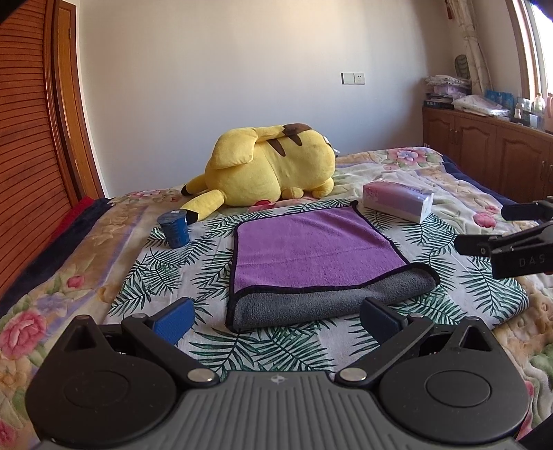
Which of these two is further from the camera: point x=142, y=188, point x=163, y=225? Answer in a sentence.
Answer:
It's point x=142, y=188.
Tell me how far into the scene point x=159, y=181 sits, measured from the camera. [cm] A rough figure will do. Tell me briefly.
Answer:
About 163 cm from the camera.
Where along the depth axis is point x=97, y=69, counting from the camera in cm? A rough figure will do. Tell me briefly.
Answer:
Roughly 114 cm.
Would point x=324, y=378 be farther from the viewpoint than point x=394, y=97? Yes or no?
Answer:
No.
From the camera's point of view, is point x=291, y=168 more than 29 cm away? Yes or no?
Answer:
Yes.
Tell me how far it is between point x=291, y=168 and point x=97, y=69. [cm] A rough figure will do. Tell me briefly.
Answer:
Around 167 cm, point to point.
